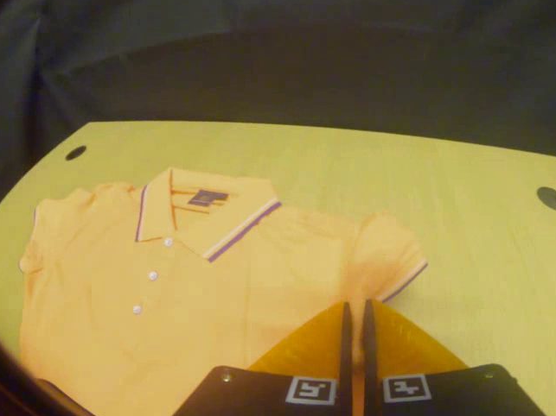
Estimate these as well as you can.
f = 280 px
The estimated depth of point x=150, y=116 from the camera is 21 in.
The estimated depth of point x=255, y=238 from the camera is 10 in.
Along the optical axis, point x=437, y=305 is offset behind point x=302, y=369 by 4 in.
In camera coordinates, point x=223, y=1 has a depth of 13 in.
